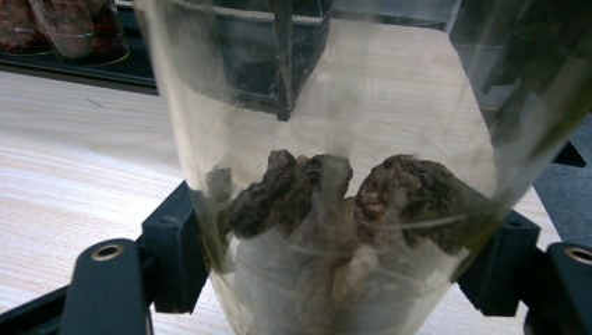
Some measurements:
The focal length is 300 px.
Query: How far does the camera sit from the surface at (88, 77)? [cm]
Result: 29.0 centimeters, roughly.
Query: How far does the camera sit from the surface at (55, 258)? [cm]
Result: 15.1 centimeters, roughly.
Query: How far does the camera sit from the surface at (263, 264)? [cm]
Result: 6.3 centimeters, roughly.
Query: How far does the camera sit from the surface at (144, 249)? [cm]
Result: 7.0 centimeters, roughly.
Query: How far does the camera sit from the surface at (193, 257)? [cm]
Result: 7.5 centimeters, roughly.
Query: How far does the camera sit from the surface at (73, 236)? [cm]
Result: 16.1 centimeters, roughly.
